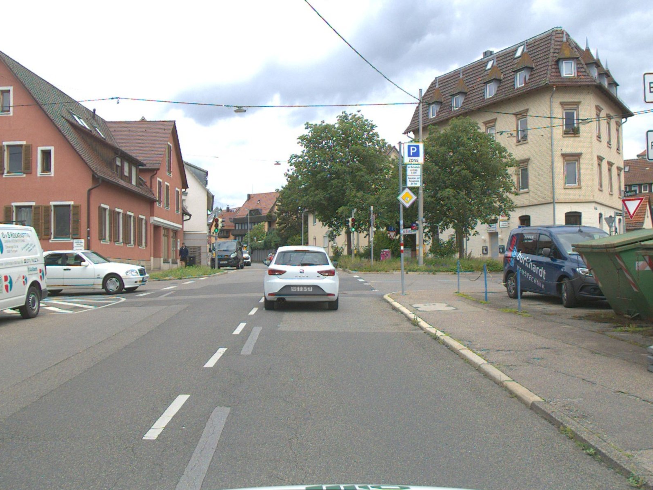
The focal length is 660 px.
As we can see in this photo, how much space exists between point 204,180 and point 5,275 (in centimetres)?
5076

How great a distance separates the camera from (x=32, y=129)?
30737 millimetres

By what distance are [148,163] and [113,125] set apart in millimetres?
5636

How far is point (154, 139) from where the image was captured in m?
42.5

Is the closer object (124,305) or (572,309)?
(572,309)

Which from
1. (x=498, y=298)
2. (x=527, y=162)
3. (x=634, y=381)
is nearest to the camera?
(x=634, y=381)

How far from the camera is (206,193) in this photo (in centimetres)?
5963

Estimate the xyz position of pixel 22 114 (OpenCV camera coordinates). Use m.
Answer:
(-14.25, -5.85, 30.77)

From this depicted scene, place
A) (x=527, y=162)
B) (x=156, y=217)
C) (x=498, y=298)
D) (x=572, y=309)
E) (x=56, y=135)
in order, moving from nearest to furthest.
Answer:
(x=572, y=309) < (x=498, y=298) < (x=56, y=135) < (x=156, y=217) < (x=527, y=162)

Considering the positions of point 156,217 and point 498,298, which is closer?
point 498,298

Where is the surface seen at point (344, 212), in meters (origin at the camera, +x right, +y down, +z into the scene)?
(1.20, -2.08, 43.62)

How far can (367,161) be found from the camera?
164ft

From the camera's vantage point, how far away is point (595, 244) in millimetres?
11919

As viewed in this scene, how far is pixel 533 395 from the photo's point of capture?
21.8ft

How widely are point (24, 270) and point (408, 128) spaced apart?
1837 inches

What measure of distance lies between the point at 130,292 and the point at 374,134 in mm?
28535

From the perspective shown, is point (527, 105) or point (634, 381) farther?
point (527, 105)

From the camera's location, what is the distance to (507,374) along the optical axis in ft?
24.9

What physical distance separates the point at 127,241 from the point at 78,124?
664 centimetres

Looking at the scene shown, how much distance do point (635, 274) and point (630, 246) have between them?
1.55ft

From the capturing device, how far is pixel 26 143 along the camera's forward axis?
101ft

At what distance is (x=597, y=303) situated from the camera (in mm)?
14918

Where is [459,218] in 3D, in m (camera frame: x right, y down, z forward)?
(7.31, -1.40, 36.27)
